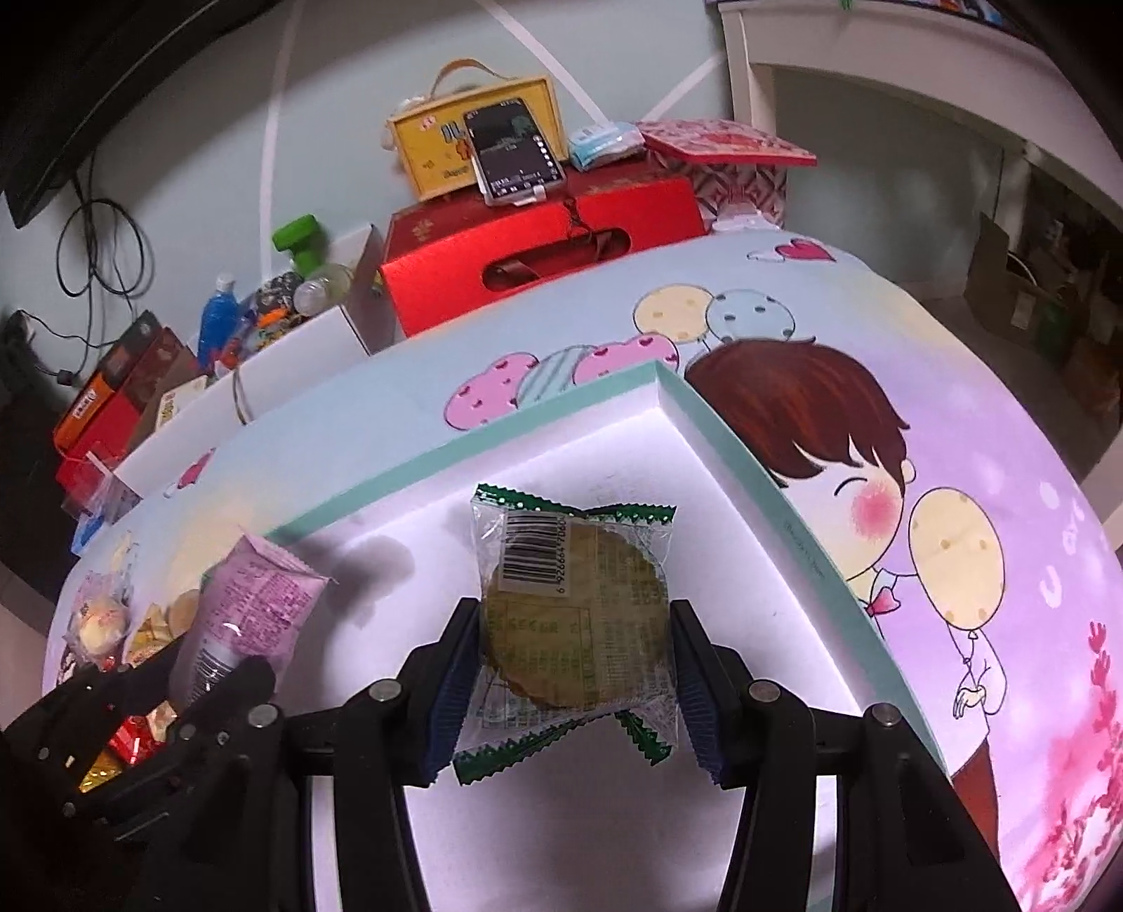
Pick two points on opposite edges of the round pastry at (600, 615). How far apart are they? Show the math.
True size ~ 4.8 cm
Edge pixels: (483, 608), (667, 620)
Size in pixels = sqrt((667 - 483)**2 + (620 - 608)**2) = 184 px
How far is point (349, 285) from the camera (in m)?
0.36
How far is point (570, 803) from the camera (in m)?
0.12
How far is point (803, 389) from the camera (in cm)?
19.9
